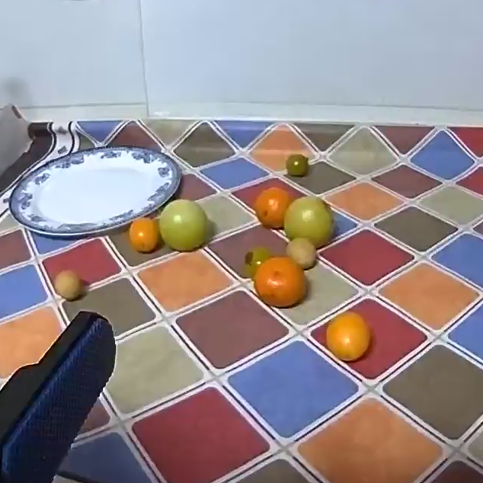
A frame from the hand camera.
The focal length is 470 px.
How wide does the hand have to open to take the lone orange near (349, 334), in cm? Around 3.4 centimetres, I'd say.
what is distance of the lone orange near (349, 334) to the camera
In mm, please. Close to 319 millimetres.
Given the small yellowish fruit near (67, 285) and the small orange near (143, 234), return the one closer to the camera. The nearer one is the small yellowish fruit.
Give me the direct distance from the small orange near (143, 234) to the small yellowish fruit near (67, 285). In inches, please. Approximately 3.6 inches.
